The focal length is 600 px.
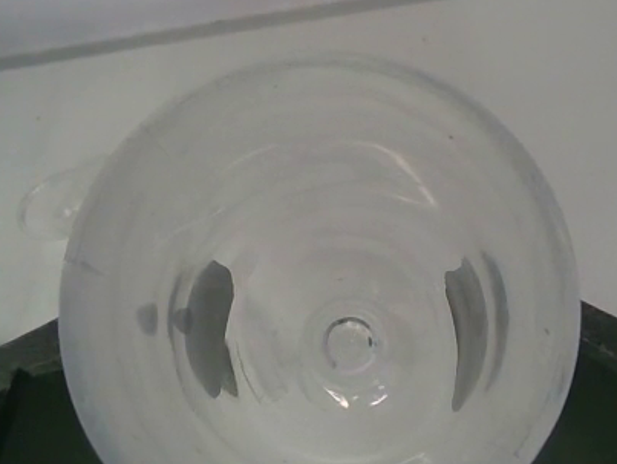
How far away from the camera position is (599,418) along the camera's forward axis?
8.1cm

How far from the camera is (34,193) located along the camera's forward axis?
0.511 meters

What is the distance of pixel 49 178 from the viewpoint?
51.6cm

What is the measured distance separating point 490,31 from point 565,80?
85 mm

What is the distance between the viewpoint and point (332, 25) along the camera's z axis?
1.835ft

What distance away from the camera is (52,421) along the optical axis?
0.075 meters

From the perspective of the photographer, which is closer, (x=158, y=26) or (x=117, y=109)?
(x=117, y=109)

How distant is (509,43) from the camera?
51.4cm

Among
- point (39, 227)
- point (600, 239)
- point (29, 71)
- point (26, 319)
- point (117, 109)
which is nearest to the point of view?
point (600, 239)

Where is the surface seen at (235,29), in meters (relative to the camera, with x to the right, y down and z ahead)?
(-0.072, -0.198, 0.577)

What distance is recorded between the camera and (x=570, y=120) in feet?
1.521

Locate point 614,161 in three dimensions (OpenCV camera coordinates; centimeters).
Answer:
(23.4, -5.4, 43.9)

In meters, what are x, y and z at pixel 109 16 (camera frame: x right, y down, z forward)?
(-0.194, -0.211, 0.581)

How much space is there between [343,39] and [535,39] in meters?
0.174

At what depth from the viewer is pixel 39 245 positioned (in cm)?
48.4

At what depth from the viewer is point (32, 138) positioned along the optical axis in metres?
0.542

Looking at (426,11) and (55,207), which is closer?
(55,207)

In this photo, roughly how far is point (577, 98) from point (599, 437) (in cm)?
45.3

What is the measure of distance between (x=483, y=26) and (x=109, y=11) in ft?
1.171

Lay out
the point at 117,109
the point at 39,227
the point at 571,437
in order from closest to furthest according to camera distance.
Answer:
the point at 571,437 → the point at 39,227 → the point at 117,109

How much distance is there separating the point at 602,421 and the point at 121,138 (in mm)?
503

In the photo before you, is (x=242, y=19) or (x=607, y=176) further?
(x=242, y=19)

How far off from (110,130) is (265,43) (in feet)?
0.533
